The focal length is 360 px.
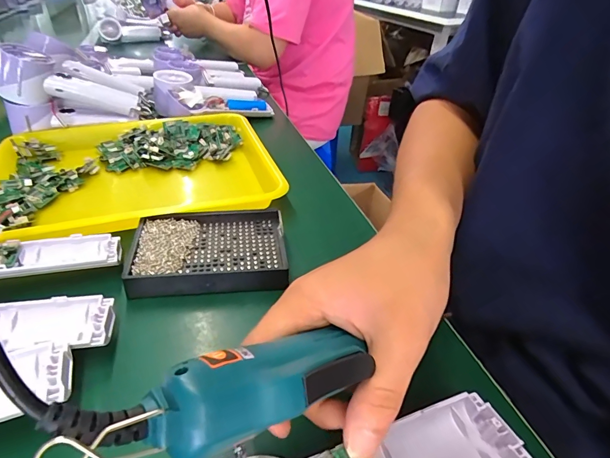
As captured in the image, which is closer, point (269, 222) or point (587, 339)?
point (587, 339)

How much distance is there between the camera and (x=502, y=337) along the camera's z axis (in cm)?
31.4

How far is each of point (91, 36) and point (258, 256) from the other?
1062mm

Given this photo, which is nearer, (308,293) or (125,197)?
(308,293)

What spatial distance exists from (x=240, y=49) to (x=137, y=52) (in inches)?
13.00

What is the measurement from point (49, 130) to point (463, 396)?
55.7 cm

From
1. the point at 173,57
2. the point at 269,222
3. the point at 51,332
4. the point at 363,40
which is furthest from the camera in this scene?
the point at 363,40

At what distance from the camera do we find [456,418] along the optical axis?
0.724 feet

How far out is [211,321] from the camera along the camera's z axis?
28.2 cm

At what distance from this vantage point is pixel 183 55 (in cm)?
67.0

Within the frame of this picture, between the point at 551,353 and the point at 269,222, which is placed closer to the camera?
the point at 551,353

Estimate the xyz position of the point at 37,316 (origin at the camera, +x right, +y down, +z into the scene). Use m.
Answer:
(-0.193, 0.063, 0.242)

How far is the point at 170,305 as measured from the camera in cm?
29.3

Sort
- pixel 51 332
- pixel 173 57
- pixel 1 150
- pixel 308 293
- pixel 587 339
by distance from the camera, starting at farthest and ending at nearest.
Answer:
pixel 173 57 > pixel 1 150 > pixel 587 339 > pixel 51 332 > pixel 308 293

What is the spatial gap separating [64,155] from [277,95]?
26.25 inches

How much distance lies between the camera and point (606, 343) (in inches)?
10.54

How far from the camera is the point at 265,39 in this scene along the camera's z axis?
0.807 m

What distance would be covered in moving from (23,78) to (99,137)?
0.359 feet

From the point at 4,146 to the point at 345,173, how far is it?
150.9cm

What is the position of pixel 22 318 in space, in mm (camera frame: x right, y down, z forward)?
(-202, 64, 239)

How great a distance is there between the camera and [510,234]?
278mm

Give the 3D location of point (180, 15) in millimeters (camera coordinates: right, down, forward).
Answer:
(-318, -540, 891)

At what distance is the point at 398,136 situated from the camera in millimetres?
1646
